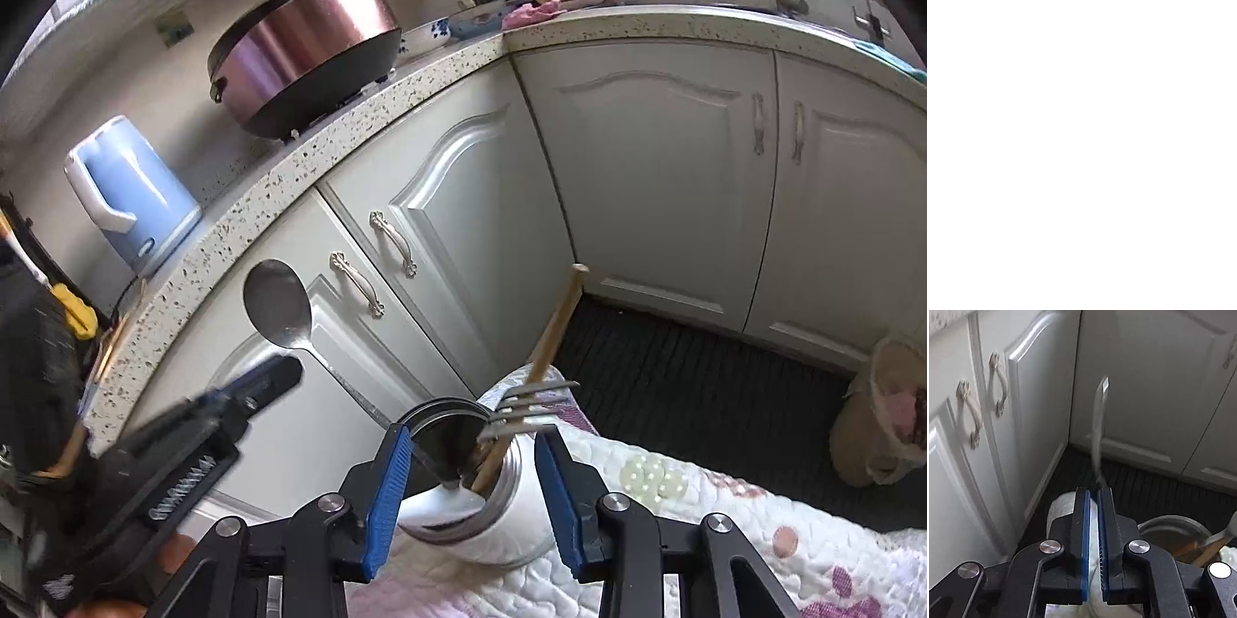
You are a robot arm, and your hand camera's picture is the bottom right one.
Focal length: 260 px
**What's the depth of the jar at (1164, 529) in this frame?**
about 7.7 inches

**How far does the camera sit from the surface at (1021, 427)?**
about 20.2 inches

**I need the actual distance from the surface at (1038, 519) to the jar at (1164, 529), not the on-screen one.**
about 26.1 inches

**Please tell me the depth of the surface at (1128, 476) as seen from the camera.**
about 40.1 inches

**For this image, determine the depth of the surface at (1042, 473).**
about 31.8 inches

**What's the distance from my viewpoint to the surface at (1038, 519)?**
about 32.0 inches

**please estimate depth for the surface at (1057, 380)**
about 25.1 inches

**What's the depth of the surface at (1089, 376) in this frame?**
about 30.5 inches

